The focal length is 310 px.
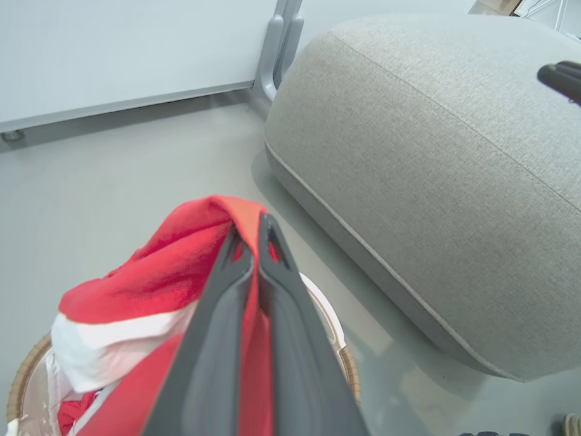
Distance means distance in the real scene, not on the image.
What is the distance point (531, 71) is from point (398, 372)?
0.487m

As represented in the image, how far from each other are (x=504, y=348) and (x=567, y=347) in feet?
0.204

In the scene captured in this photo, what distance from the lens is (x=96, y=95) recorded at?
0.517 m

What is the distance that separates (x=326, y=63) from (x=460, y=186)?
0.792 ft

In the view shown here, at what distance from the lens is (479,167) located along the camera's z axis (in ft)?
1.213

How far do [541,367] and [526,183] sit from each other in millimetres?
228

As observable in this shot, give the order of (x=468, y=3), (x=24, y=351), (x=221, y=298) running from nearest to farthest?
(x=221, y=298) < (x=24, y=351) < (x=468, y=3)

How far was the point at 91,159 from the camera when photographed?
0.546 metres

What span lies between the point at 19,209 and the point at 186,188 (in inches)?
11.03

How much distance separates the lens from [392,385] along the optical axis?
49.5cm

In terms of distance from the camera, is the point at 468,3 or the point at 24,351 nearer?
the point at 24,351

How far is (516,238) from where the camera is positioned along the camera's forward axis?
36.5cm

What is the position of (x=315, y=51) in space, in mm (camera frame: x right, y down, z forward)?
(37, -247, 457)

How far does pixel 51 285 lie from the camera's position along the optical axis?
0.397 metres

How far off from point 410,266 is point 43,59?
0.630 m

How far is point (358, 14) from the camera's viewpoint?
0.843m

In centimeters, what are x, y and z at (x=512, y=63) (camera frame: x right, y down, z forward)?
(31.8, -22.3, 47.2)

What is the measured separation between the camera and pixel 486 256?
38.6cm

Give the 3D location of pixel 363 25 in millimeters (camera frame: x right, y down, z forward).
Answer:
(107, -284, 459)

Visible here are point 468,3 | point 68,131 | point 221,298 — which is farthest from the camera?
point 468,3

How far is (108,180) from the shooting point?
0.532 meters

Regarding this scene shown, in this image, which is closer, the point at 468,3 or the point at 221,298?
the point at 221,298
